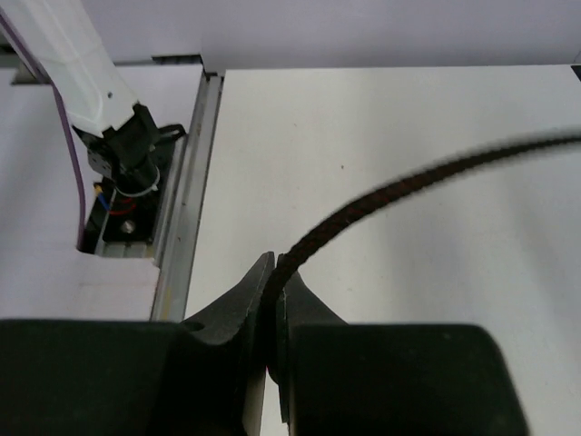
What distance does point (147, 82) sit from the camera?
669 mm

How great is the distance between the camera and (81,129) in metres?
0.399

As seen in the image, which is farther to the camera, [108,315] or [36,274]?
[36,274]

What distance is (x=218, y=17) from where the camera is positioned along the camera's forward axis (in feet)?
2.077

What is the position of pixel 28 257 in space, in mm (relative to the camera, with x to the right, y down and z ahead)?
(-358, 46, 480)

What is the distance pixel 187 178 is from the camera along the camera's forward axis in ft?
1.824

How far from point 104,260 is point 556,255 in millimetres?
596

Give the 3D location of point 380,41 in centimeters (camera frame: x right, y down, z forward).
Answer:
(17.1, -34.5, 66.9)

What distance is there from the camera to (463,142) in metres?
0.568

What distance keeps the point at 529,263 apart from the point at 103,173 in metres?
0.563

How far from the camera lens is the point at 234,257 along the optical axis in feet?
1.544

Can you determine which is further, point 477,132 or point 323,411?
point 477,132

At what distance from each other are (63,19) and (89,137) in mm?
128

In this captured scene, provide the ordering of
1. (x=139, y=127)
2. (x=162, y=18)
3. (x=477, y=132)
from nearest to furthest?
(x=139, y=127), (x=477, y=132), (x=162, y=18)

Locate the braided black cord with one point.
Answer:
(410, 182)

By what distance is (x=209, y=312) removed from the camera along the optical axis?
8.6 centimetres

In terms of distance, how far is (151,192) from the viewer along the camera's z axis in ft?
1.699

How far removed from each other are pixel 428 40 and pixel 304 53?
23.6 cm
